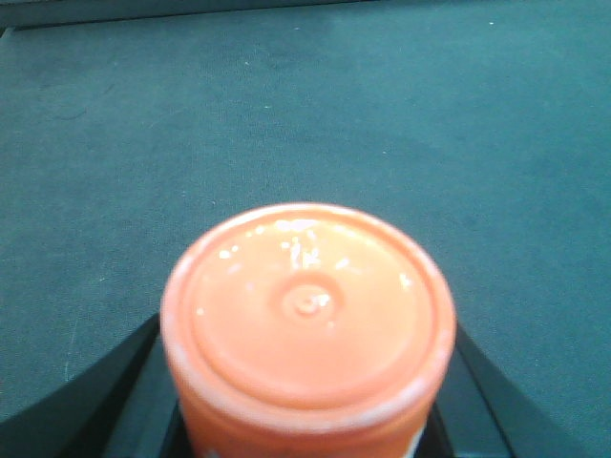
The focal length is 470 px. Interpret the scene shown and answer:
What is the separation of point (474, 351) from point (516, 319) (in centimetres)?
34.0

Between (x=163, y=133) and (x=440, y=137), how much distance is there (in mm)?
339

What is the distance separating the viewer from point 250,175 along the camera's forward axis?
0.530m

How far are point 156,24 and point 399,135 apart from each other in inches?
18.35

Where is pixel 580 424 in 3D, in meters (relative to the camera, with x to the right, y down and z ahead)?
(0.204, 0.153, 0.335)

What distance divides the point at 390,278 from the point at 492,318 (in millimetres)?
351

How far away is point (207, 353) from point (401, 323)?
3.2 centimetres

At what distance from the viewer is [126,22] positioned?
2.529 ft

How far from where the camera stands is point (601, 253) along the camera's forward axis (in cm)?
43.5

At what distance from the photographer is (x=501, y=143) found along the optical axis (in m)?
0.548

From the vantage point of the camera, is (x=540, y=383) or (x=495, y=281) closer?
(x=540, y=383)

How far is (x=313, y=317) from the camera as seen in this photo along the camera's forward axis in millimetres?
80

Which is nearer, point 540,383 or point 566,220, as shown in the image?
point 540,383

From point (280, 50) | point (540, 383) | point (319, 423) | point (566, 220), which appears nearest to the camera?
point (319, 423)

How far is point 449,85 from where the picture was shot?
24.98 inches

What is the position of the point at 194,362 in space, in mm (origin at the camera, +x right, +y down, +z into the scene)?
(-15, 24, 74)

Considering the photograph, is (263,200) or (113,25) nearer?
(263,200)

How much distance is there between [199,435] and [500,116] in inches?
23.30

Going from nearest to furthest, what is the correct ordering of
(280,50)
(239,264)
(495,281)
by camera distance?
(239,264) → (495,281) → (280,50)

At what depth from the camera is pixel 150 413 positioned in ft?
0.279

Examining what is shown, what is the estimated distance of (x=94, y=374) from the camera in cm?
8.6

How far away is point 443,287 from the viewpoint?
3.36 inches

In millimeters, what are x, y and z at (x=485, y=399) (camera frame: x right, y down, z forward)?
(33, 33, 81)
